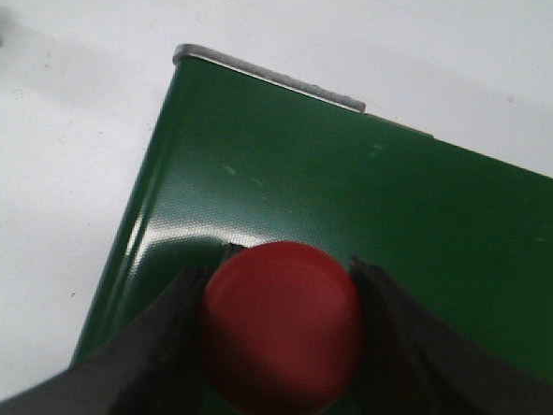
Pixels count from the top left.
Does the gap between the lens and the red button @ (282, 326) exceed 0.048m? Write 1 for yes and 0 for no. 1
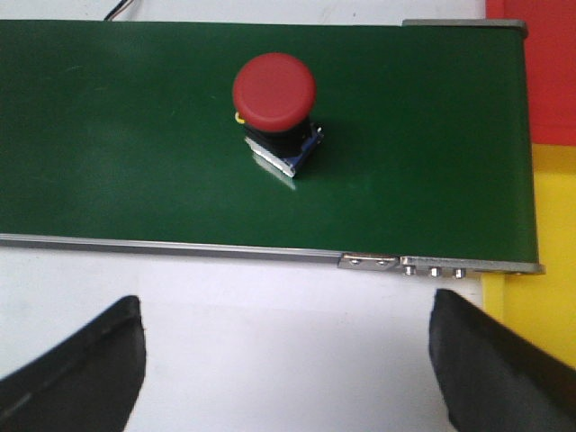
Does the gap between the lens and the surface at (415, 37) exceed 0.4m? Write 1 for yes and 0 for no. 0
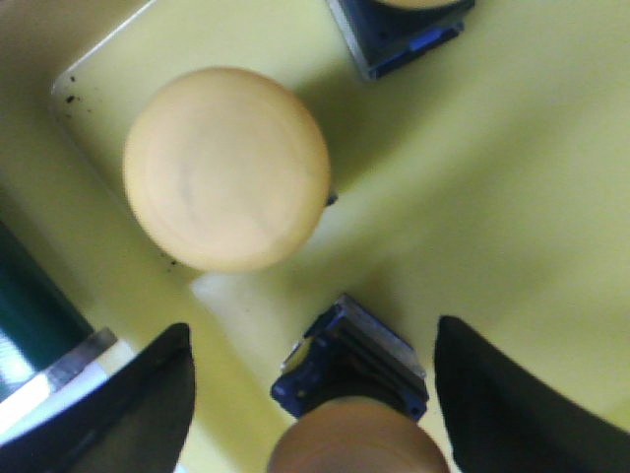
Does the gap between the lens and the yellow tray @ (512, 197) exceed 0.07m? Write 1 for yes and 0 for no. 1
